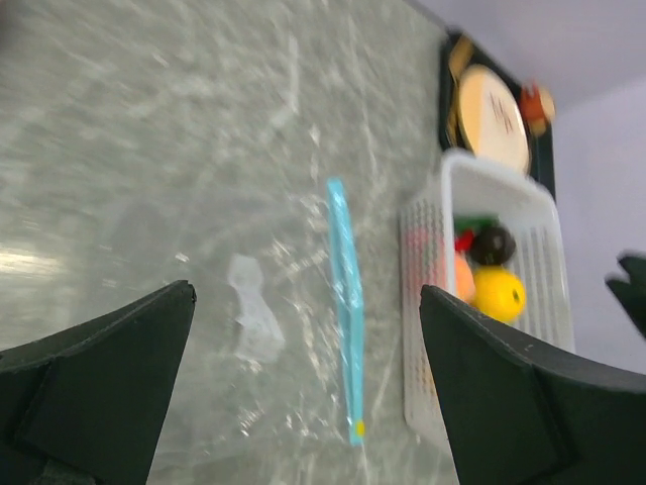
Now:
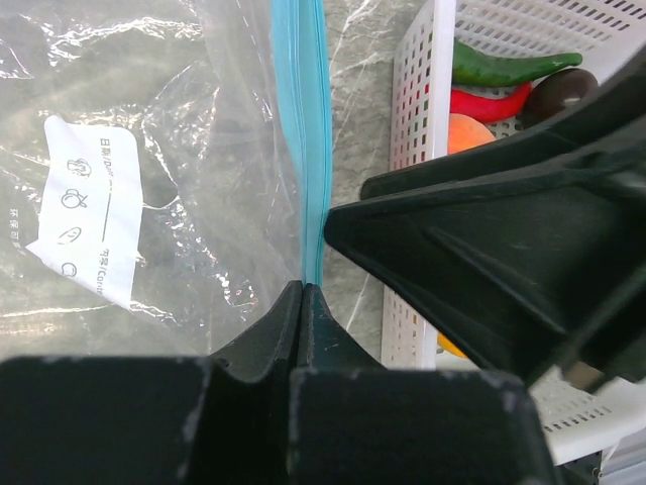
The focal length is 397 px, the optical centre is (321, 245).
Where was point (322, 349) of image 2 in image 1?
on the gripper
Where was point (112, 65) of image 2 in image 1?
[257, 215]
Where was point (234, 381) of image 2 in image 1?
on the gripper
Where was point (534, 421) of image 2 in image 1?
on the gripper
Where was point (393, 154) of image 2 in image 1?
[405, 272]
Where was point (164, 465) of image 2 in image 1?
on the gripper
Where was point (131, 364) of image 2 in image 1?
on the gripper
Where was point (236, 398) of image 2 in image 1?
on the gripper
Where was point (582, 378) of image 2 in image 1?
moved
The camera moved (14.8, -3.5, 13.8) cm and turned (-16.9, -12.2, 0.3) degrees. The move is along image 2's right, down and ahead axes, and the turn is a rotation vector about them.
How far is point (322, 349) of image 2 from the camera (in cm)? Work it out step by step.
In image 1: it moves with the camera, so can't triangulate
Depth by eye ≈ 8.4 cm
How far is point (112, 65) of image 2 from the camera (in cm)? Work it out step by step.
In image 1: (257, 215)
Lens distortion: small
Corrected for the turn = (257, 215) rotated by (16.9, 12.2, -0.3) degrees = (341, 92)
Disparity in x = 341 - 112 = 229 px
Pixels from centre = 341 - 321 = 20 px
Depth = (focal length · move right - pixels from centre · move ahead) / disparity = (397 · 14.8 - 20 · 13.8) / 229 = (5875.6 - 276) / 229 = 5599.6 / 229 = 24.5 cm
